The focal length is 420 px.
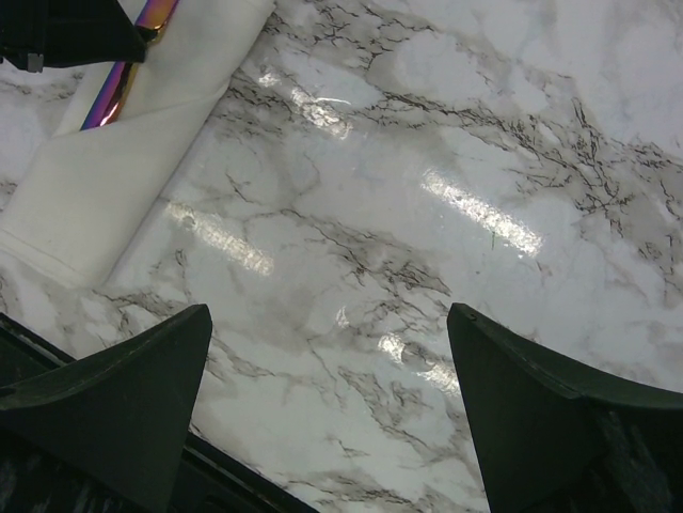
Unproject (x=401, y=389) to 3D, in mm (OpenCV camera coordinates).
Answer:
(43, 99, 316)

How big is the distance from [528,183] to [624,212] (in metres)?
0.068

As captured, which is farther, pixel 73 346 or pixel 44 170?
pixel 73 346

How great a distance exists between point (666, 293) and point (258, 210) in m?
0.293

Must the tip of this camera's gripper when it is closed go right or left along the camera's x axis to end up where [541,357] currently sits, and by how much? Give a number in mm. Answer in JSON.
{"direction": "right", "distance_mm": 51}

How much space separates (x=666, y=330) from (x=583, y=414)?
29.3 centimetres

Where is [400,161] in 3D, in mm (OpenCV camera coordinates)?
(39, -68, 293)

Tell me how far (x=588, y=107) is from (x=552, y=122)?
25 mm

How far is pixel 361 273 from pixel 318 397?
0.103 metres

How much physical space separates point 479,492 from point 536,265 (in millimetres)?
180

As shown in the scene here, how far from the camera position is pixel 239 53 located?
28.2 centimetres

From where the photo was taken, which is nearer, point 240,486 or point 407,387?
point 407,387

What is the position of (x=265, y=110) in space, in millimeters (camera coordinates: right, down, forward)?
(-57, -105, 298)

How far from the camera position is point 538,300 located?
0.296 meters

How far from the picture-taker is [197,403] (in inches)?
13.20

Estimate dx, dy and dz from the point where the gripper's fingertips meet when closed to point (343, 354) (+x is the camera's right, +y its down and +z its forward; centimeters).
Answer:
(0.5, 5.2, 16.8)

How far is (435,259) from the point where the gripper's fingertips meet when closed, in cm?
16.8

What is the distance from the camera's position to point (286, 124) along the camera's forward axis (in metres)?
0.298

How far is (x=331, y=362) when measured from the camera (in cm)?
31.9

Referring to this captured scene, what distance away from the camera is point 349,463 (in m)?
0.329

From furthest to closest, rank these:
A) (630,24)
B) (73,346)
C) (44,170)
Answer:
(73,346), (44,170), (630,24)

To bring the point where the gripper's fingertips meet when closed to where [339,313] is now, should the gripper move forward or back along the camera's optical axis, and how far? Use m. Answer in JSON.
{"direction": "forward", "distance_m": 0.164}

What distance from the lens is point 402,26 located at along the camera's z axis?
0.281m

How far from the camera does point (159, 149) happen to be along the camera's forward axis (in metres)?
0.294

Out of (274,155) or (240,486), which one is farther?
(240,486)

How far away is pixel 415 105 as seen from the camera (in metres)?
0.287

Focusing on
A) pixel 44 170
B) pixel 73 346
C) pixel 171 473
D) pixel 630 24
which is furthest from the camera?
pixel 73 346
